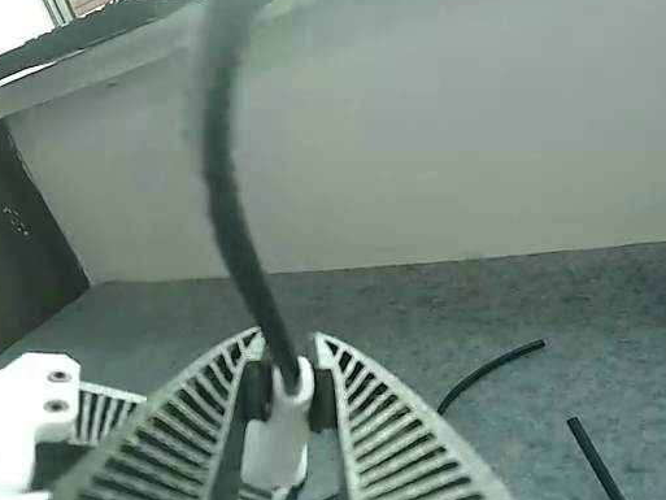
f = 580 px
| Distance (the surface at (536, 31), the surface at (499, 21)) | 2.6 cm |
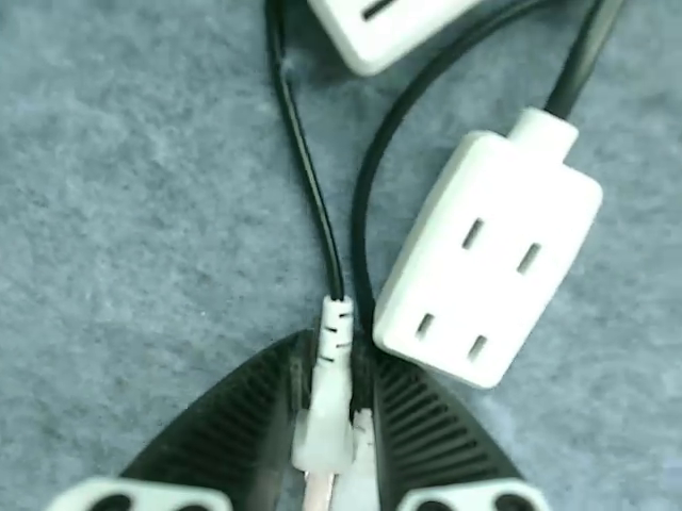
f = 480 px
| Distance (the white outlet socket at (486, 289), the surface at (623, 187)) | 4.3 cm |
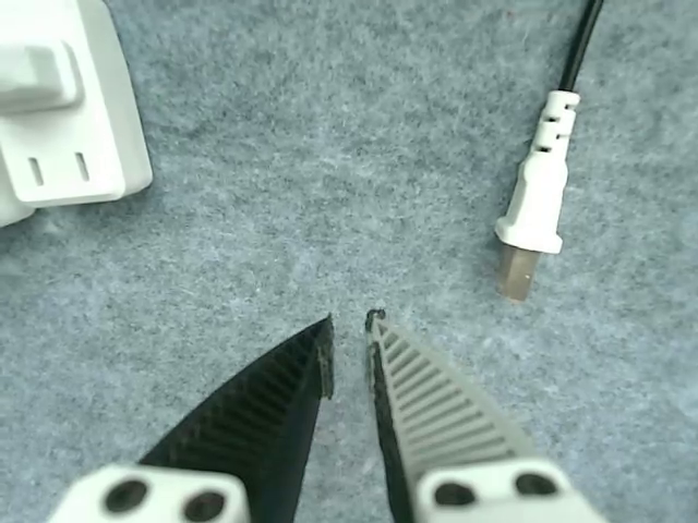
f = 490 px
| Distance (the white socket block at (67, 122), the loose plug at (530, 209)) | 11.2 cm |
